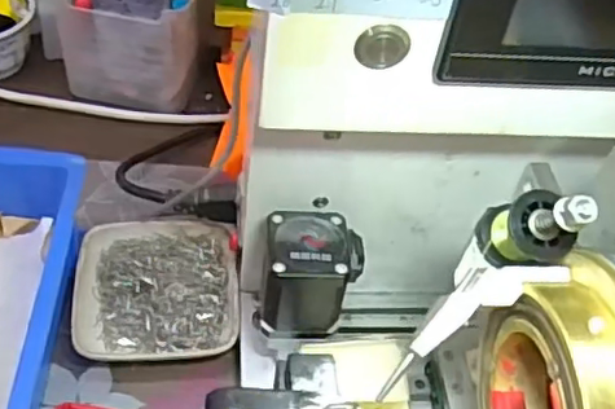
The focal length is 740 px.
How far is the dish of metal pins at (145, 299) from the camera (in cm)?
46.3
